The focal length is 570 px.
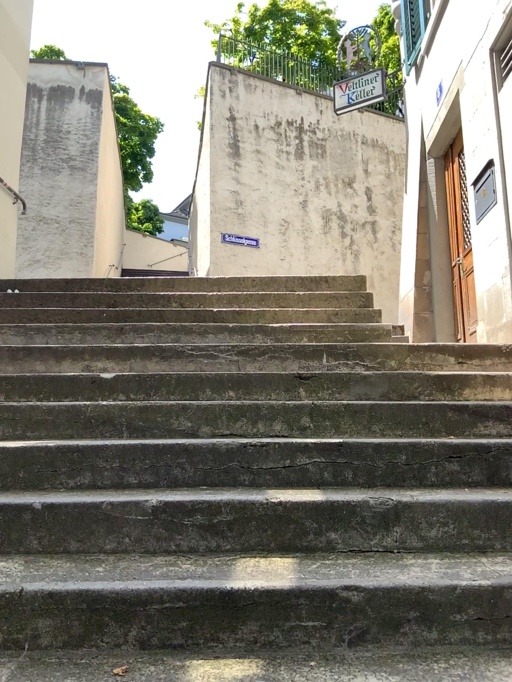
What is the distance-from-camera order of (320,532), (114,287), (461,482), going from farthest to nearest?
(114,287) > (461,482) > (320,532)

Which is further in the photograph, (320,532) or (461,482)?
(461,482)

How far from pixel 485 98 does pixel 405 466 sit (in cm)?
355

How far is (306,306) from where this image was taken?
3.72 m

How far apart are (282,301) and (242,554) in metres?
2.32

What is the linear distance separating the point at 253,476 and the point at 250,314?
164 centimetres

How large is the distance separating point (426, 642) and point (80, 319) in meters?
2.75

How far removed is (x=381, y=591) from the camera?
1474 mm

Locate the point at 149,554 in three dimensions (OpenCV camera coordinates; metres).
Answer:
(-0.32, 0.64, 1.70)

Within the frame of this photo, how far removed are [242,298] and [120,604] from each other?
2.64 metres

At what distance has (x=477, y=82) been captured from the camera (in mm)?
4637

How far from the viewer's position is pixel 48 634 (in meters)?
1.42

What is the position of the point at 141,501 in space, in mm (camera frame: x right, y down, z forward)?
(-375, 525, 1843)

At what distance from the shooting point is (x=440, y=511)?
6.06 feet

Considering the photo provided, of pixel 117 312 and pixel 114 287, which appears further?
pixel 114 287

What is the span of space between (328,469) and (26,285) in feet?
9.96

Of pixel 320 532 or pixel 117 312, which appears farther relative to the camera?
pixel 117 312

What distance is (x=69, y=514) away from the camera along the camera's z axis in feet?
5.94

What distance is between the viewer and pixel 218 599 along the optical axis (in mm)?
1471

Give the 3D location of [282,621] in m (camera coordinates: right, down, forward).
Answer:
(0.07, 0.72, 1.46)

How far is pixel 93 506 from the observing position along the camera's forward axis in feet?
6.00

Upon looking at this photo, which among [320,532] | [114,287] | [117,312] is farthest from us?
[114,287]

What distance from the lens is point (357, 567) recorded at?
1584 mm
